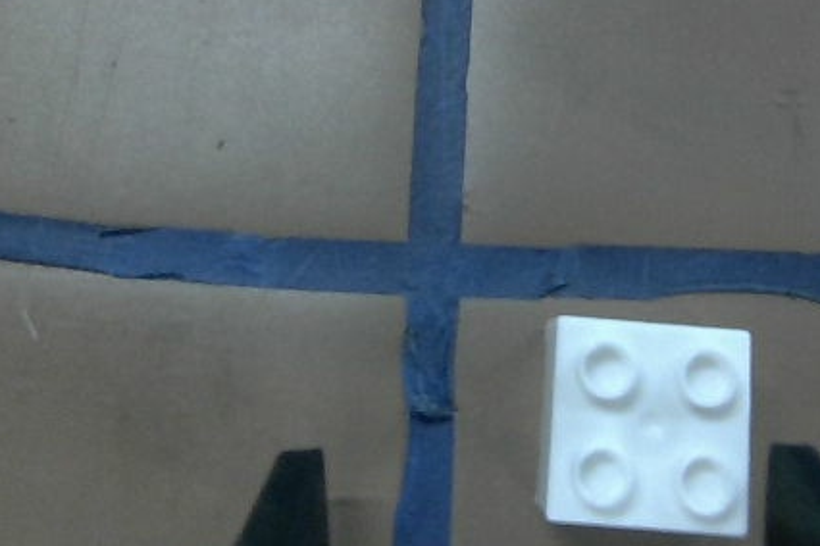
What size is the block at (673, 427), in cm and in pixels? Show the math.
Real size ≈ 3.3 cm
Edges: (544, 420), (748, 431)
Apparent size = √((748 − 544)² + (431 − 420)²) = 204 px
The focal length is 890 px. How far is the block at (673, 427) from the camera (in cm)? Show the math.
Distance = focal length × real size ÷ apparent size = 890 × 3.3 ÷ 204 = 14.4 cm
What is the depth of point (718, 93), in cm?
17.7
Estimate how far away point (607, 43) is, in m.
0.180
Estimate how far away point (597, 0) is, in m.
0.182
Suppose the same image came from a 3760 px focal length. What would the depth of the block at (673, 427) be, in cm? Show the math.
Distance = focal length × real size ÷ apparent size = 3760 × 3.3 ÷ 204 = 60.8 cm
